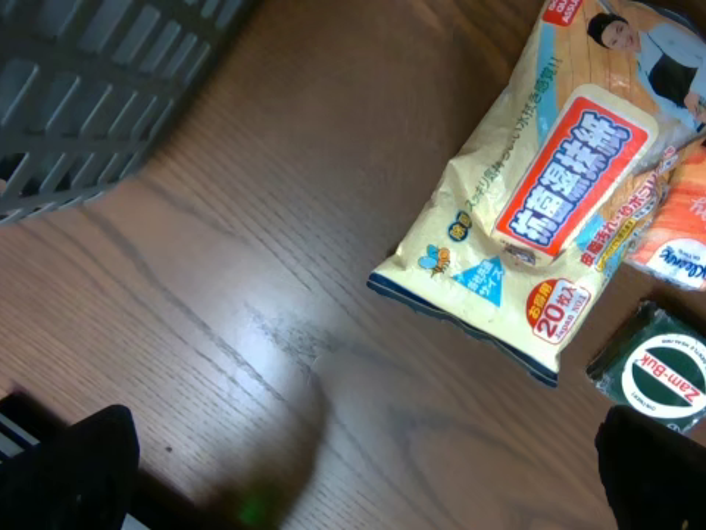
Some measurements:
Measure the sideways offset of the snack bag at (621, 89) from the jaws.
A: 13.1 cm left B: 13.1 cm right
B
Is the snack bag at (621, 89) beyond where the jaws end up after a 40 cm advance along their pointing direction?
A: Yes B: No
B
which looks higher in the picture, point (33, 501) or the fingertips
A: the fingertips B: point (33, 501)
A
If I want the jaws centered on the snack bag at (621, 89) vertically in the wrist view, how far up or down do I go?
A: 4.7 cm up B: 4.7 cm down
A
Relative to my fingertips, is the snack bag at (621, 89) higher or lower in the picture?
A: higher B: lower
A
